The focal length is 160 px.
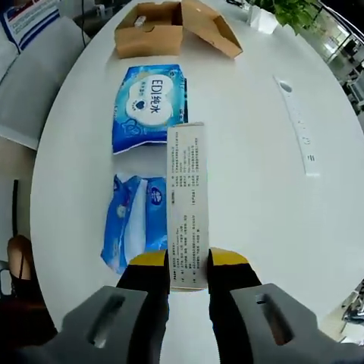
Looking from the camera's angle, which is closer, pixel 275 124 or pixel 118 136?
pixel 118 136

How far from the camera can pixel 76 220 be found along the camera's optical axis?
0.217 m

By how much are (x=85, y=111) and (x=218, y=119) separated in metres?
0.263

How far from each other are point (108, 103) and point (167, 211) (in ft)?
0.891

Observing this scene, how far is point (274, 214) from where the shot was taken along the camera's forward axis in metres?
0.239

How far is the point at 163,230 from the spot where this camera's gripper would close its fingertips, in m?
0.061

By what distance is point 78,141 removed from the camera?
243 millimetres

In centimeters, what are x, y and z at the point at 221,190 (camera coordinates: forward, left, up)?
(24.1, -6.0, -1.4)

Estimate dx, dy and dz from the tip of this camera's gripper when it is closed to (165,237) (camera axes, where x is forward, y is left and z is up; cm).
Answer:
(4.6, 3.6, -1.0)

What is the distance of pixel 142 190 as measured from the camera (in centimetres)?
17.9

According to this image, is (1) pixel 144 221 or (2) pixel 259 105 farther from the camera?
(2) pixel 259 105

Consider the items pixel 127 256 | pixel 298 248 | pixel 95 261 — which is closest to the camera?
pixel 127 256

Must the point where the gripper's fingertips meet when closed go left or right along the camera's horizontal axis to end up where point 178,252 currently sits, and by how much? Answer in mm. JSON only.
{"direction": "left", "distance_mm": 20}

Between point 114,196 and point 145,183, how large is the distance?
5.3 centimetres

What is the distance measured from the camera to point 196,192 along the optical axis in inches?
3.99

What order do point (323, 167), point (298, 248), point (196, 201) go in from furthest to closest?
1. point (323, 167)
2. point (298, 248)
3. point (196, 201)

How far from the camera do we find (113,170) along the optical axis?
9.34 inches

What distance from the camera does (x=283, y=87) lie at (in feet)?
1.024

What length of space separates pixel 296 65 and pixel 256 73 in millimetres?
284

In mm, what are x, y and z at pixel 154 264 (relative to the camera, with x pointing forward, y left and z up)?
(85, 17, -49)

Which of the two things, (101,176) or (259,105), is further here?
(259,105)

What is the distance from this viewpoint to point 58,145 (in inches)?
9.42

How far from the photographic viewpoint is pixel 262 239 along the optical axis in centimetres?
22.8

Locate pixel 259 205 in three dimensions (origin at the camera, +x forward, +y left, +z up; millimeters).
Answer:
(240, -128, -40)

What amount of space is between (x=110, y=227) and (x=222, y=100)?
0.963 feet

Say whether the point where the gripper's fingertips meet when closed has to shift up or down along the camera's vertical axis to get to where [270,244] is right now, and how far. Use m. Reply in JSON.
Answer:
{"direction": "down", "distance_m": 0.054}

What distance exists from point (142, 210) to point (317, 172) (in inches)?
14.45
